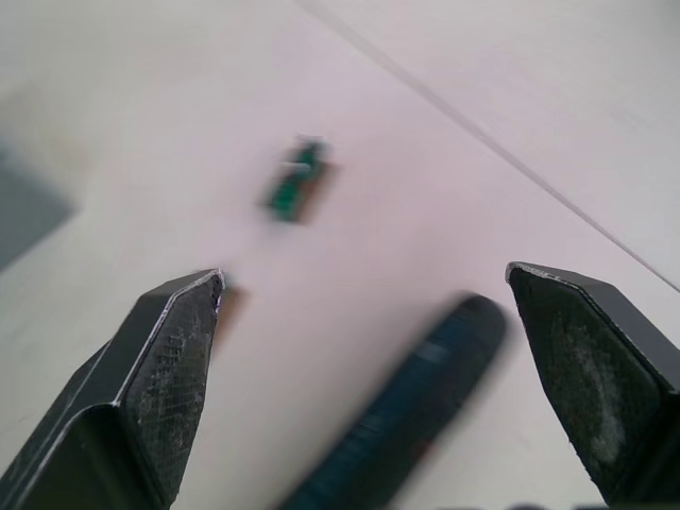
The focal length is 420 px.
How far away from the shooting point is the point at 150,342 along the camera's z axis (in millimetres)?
64

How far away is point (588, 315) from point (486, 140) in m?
0.192

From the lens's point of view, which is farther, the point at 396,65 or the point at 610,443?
the point at 396,65

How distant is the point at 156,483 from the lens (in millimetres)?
65

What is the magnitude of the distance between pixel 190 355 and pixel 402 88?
225 millimetres

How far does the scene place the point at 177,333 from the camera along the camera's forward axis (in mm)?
73

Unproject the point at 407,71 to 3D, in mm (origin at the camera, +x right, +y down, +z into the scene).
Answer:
(43, -115, 264)

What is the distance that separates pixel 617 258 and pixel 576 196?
40 mm

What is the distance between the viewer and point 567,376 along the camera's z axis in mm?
77

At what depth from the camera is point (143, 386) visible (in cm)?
6.2

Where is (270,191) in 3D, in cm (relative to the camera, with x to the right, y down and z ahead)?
(-3.6, -3.0, 21.3)

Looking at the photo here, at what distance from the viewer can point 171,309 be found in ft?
0.233

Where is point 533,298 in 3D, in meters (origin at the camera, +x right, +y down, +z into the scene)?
(0.042, 0.010, 0.090)

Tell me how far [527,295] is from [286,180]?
0.149m

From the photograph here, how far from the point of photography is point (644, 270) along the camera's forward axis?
21.2 centimetres

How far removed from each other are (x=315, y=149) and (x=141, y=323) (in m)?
0.174

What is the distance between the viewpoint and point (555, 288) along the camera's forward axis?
8.1 centimetres

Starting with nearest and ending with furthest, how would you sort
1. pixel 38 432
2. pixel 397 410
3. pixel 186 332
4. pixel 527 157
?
1. pixel 38 432
2. pixel 186 332
3. pixel 397 410
4. pixel 527 157

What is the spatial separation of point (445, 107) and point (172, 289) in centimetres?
22.0

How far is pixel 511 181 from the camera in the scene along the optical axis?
23.1 centimetres

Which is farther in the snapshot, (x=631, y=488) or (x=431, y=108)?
(x=431, y=108)

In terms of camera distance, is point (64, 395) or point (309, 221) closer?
point (64, 395)

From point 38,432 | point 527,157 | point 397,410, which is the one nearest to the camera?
point 38,432
